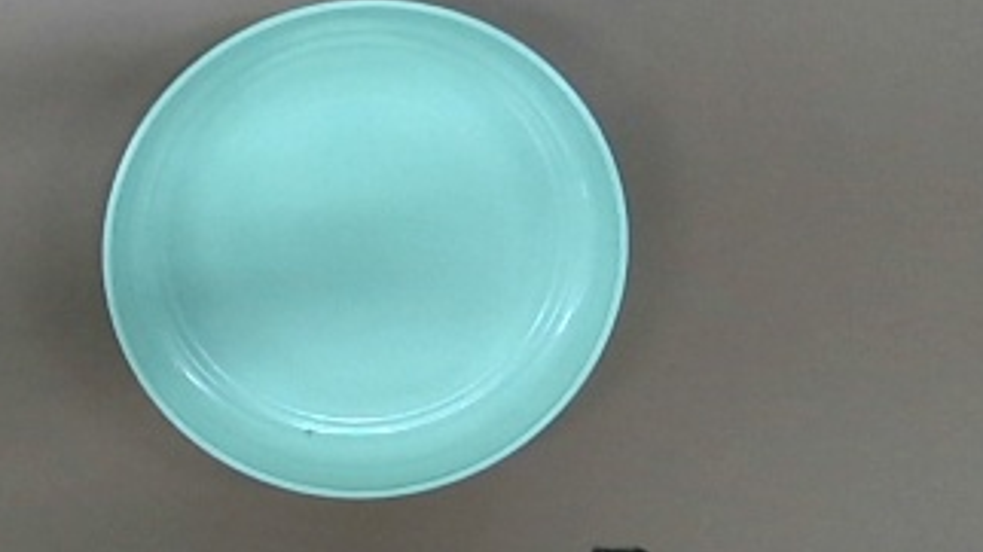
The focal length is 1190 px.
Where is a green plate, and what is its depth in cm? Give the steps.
Position in the image: (364, 221)
Edges: (105, 248), (627, 248)
Span in pixels = 627 − 105 = 522 px
Actual span ≈ 19.7 cm
Distance = focal length × actual span / span in pixels = 1190 × 19.7 / 522 = 44.9 cm
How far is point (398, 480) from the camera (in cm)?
46.6
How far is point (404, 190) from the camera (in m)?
0.46
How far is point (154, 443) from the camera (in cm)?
48.3
